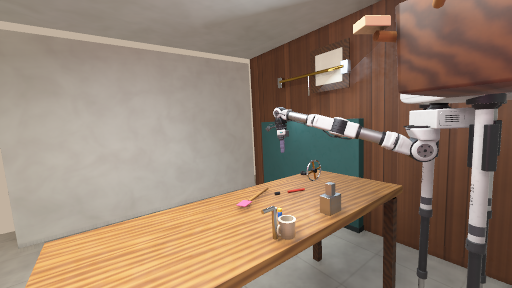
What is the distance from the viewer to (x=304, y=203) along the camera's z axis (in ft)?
4.05

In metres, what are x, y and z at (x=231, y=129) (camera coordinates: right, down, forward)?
(-0.464, -0.275, 4.096)

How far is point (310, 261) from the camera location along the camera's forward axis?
2023mm

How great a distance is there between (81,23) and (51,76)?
810 mm

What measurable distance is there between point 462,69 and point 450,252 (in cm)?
235.8

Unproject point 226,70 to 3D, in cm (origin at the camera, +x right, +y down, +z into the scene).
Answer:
(-54.0, -134.6, 396.4)

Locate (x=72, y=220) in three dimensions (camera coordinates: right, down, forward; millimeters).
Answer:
(-2355, 982, 2776)

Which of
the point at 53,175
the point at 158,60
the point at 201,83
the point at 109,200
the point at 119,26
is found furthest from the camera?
the point at 201,83

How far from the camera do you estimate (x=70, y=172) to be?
273.8cm

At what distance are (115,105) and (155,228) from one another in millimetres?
2612

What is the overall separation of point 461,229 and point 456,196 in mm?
281

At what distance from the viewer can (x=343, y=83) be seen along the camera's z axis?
96.57 inches

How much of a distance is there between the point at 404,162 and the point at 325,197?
1533mm

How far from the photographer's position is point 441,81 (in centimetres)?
35.7

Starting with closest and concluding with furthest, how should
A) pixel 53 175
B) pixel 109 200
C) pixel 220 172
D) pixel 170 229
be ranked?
pixel 170 229 → pixel 53 175 → pixel 109 200 → pixel 220 172

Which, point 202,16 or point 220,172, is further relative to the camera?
point 220,172

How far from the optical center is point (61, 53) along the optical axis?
2.63 m

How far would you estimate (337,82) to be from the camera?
8.237 feet

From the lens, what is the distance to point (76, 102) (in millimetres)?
2734

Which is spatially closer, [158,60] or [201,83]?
[158,60]

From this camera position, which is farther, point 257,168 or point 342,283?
point 257,168

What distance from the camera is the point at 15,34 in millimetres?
2394

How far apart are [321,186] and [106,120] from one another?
9.589 feet
